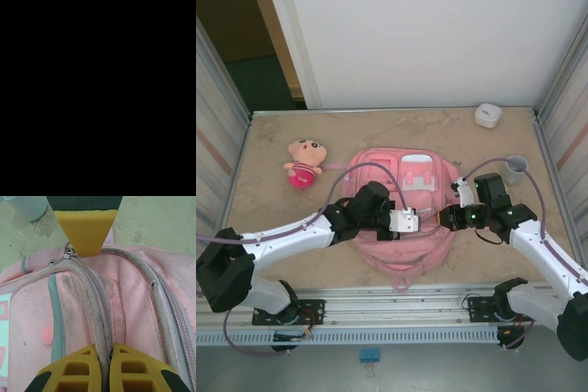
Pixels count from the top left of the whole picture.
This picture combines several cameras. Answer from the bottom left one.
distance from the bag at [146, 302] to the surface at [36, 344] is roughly 9.8 centimeters
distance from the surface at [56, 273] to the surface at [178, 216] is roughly 23.4 centimeters
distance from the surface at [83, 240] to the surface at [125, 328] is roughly 6.6 centimeters
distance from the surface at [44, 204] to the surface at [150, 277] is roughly 40.3 centimeters
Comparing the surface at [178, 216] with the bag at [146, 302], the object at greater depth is the surface at [178, 216].
